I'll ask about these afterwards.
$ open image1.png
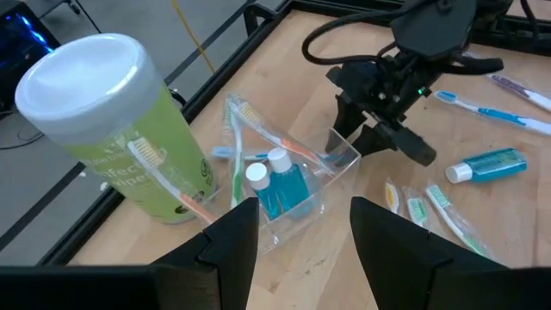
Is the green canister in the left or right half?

Left.

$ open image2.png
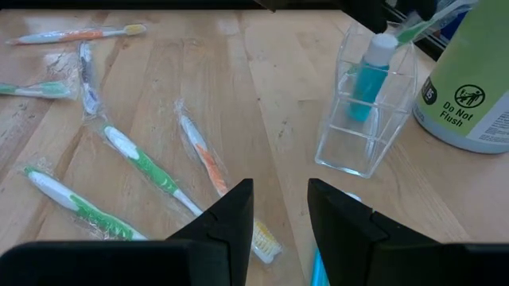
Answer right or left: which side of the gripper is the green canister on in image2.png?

Right.

